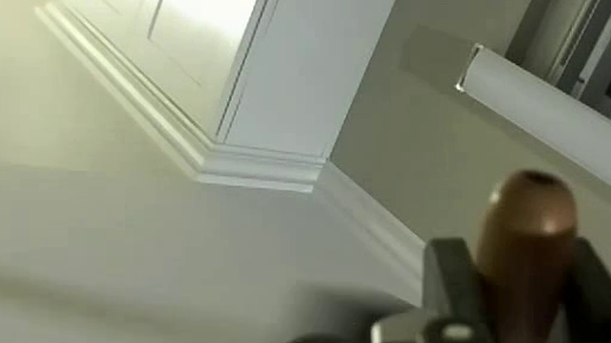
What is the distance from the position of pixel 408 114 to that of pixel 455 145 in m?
0.15

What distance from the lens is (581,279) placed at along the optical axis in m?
0.15

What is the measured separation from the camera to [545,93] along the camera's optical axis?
63.21 inches

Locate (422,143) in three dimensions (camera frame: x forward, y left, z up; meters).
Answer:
(1.867, -0.253, 0.061)

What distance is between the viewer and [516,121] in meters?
1.65

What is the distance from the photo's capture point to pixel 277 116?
6.160 ft

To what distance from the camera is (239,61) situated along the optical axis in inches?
69.84

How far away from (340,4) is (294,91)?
0.678 feet

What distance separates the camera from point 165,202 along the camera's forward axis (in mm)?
1633

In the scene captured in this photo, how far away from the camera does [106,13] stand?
7.320ft

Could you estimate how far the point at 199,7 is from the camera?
190.3 centimetres

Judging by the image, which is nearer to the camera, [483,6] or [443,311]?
[443,311]

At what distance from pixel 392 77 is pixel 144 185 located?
2.031 ft

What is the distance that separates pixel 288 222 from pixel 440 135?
370 mm

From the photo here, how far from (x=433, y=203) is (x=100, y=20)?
993 mm

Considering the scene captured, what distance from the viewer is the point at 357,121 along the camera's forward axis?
202.1cm

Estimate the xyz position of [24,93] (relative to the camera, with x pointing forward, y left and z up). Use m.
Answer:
(1.834, 0.572, 0.158)

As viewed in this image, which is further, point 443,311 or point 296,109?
point 296,109

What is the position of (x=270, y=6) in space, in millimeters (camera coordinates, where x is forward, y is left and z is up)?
(1745, 67, 324)

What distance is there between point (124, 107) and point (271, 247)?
56.0 cm
